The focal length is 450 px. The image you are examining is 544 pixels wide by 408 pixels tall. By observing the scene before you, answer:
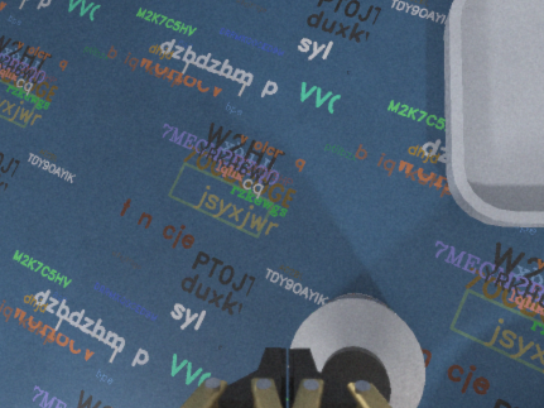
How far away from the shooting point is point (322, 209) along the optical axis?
1.132ft

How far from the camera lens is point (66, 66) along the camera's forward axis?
1.345 ft

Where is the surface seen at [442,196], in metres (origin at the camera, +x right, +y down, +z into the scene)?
(0.126, -0.005, 0.330)

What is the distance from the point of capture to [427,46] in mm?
351

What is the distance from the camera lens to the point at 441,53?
1.141 ft

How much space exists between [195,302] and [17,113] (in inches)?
9.46

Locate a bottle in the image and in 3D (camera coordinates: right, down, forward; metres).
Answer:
(369, 335), at (0.046, 0.062, 0.212)

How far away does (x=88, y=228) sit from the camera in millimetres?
379

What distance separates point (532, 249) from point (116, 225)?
1.041ft

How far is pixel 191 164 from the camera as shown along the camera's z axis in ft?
1.219

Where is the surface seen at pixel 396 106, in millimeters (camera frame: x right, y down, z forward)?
(97, -75, 347)

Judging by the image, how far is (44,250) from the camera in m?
0.384

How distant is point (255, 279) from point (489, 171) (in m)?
0.190

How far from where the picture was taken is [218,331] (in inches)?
13.57
